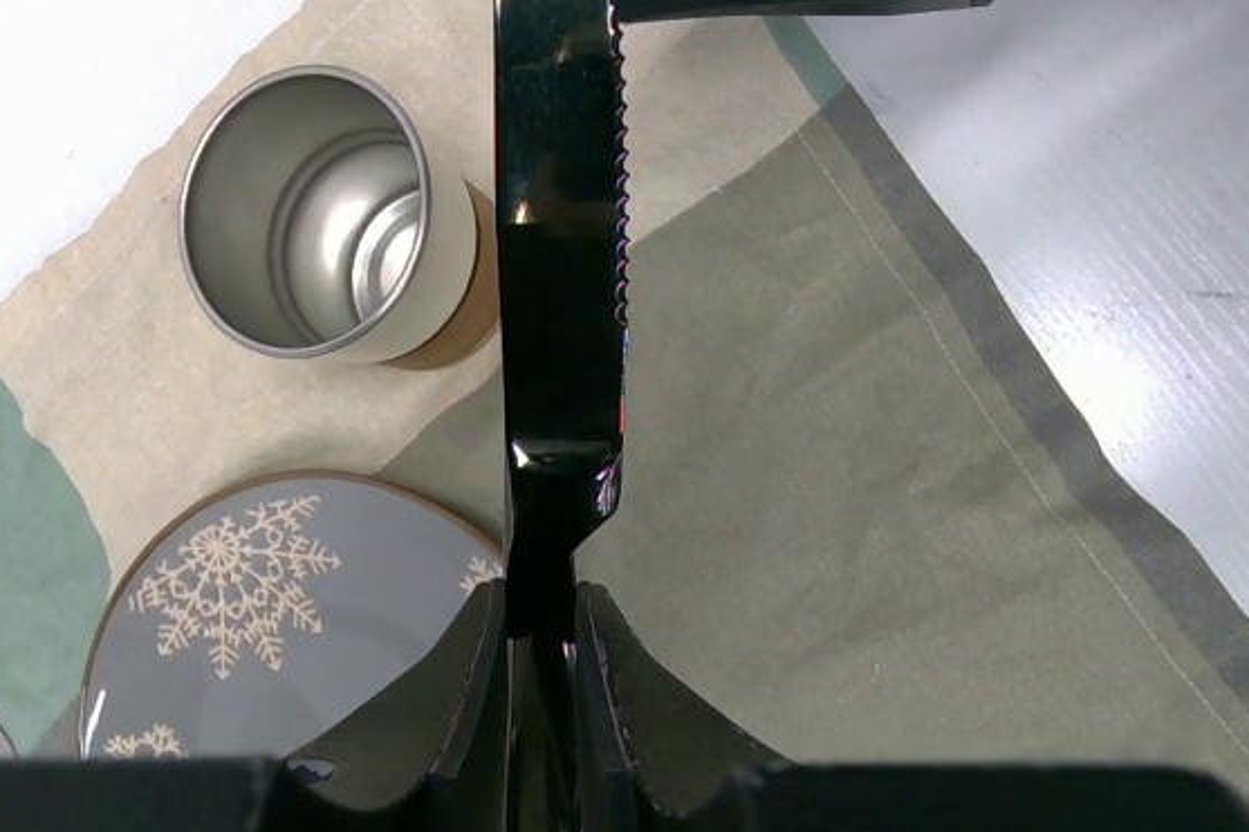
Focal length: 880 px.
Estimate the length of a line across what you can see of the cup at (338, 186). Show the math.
Real size ~ 7.6 cm
Opposite edges: (338, 68), (338, 359)
Size in pixels = 359 - 68 = 291 px
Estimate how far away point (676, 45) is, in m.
0.280
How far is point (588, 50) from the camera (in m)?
0.118
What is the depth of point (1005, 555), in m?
0.253
